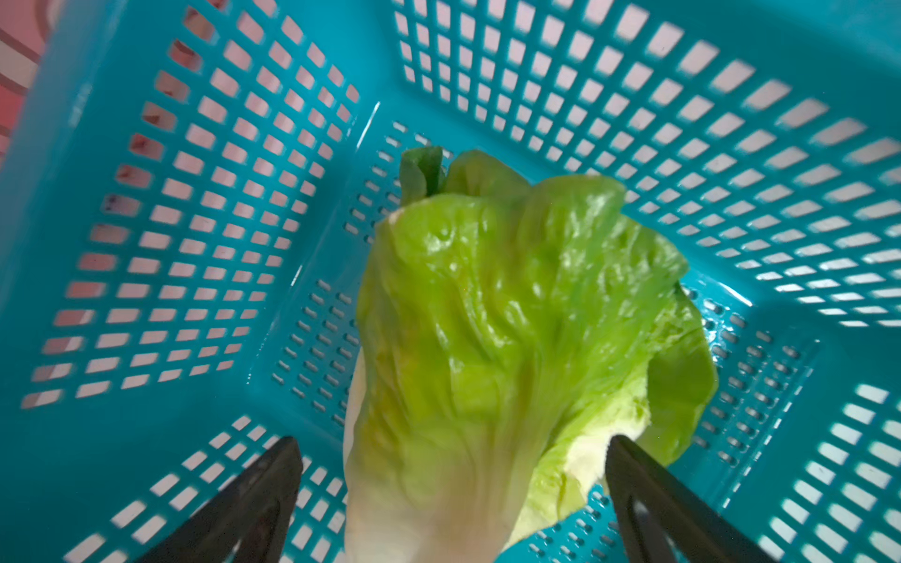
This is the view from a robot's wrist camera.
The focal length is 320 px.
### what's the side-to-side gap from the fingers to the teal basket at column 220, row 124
My estimate is 0.091 m left.

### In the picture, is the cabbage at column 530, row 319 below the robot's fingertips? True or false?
False.

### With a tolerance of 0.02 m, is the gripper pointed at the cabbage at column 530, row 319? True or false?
False

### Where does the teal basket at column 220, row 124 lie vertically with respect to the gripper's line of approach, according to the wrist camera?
Roughly 0.082 m up.

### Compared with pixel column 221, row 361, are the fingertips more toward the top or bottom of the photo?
The fingertips are closer to the bottom edge than pixel column 221, row 361.

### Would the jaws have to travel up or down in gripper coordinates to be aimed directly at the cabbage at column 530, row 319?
Move up.

